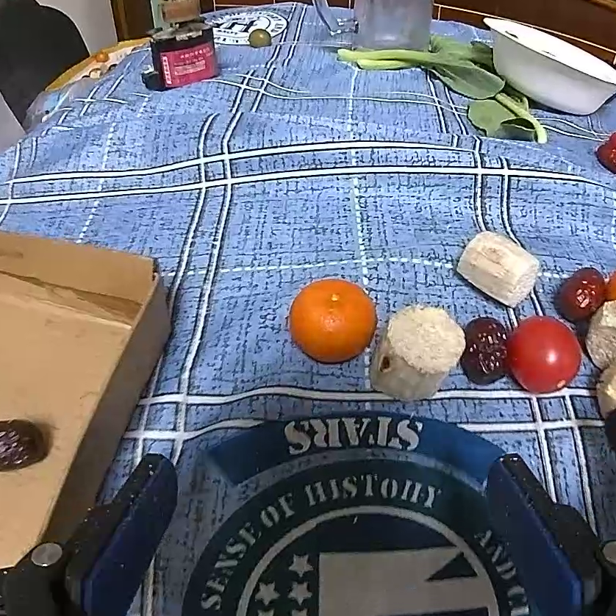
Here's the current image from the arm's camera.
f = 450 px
Who's farther from the camera here, the dark date at (9, 445) or the white bowl? Reply in plain English.
Depth comparison of the dark date at (9, 445) and the white bowl: the farther is the white bowl.
Set the gripper width for the beige chunk at (422, 342): how wide is it? Reply in plain English.
The estimated width of the beige chunk at (422, 342) is 1.1 inches.
Work out how far the dark date at (9, 445) is from the beige chunk at (422, 342). Reply in plain English.
The actual distance between the dark date at (9, 445) and the beige chunk at (422, 342) is close to 6.1 inches.
